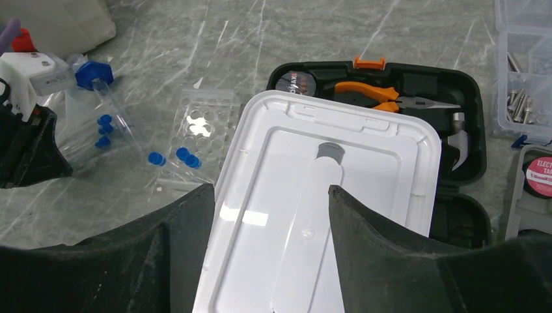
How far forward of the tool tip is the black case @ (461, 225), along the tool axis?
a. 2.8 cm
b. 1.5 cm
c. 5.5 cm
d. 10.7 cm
c
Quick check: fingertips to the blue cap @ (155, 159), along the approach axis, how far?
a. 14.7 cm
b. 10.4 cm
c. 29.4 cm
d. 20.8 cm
b
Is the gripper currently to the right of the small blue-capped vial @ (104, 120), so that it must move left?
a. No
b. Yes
b
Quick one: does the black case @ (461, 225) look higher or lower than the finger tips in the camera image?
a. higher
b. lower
b
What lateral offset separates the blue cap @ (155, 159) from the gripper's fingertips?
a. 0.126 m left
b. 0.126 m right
a
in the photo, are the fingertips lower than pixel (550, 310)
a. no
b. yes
a
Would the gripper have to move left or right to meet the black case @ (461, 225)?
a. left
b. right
b
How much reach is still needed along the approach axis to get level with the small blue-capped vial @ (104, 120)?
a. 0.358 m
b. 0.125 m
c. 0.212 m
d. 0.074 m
c
